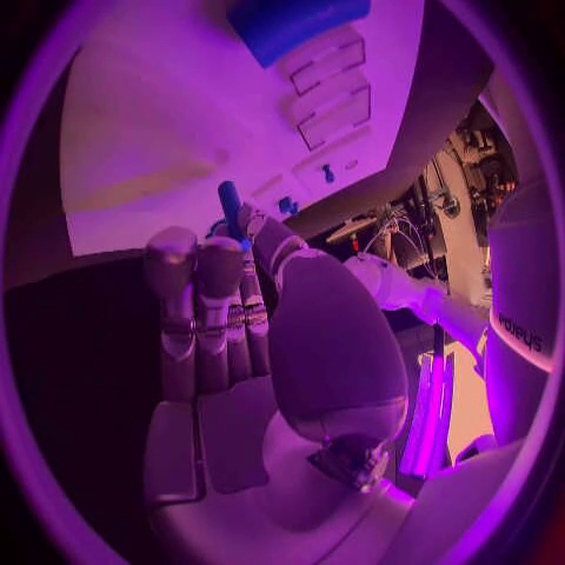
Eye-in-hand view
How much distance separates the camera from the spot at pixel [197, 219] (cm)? approximately 21.1 centimeters
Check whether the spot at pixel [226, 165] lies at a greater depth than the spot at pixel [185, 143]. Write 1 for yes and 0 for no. 1
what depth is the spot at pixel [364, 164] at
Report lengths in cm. approximately 22.3 centimeters
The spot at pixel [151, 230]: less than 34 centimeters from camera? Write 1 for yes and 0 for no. 1
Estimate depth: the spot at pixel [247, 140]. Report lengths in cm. approximately 12.3 centimeters
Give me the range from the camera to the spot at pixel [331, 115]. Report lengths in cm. approximately 10.4 centimeters
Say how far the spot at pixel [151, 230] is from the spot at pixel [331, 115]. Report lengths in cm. approximately 23.3 centimeters
